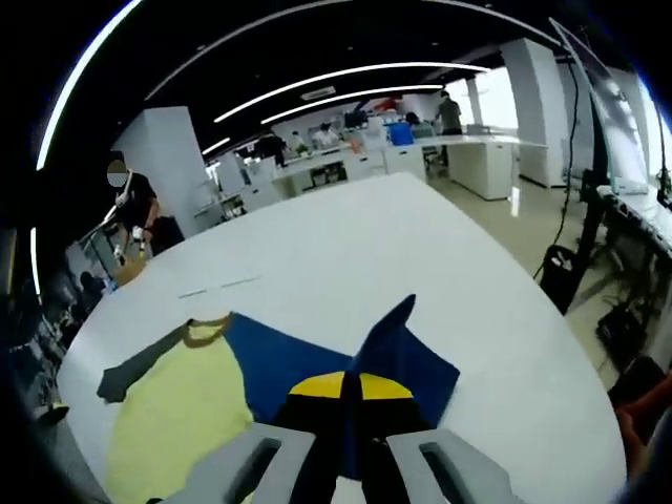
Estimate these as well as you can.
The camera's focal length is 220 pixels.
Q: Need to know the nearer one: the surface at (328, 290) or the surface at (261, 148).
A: the surface at (328, 290)
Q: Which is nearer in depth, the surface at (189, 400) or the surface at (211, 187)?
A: the surface at (189, 400)
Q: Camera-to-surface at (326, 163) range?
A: about 2.13 m
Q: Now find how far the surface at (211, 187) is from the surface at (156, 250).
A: about 1.34 m
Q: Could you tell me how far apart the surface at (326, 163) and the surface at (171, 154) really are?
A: about 2.07 m
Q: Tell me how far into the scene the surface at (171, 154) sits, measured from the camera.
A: about 1.89 m
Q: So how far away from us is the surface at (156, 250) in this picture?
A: about 1.14 m
